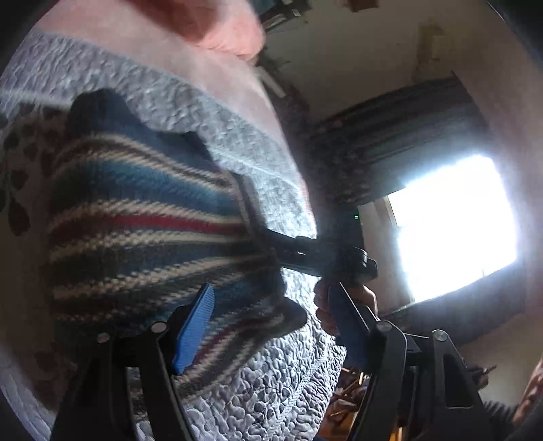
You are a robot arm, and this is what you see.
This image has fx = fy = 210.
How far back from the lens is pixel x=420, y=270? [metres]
About 1.965 metres from the camera.

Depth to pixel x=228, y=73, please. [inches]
Approximately 20.1 inches.

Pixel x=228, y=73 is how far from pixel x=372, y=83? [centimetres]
Roughly 203.8 centimetres in a straight line.

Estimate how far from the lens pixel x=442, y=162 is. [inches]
Maybe 60.6 inches.

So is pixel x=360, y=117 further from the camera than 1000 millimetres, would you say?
yes

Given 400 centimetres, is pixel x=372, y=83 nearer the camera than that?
yes

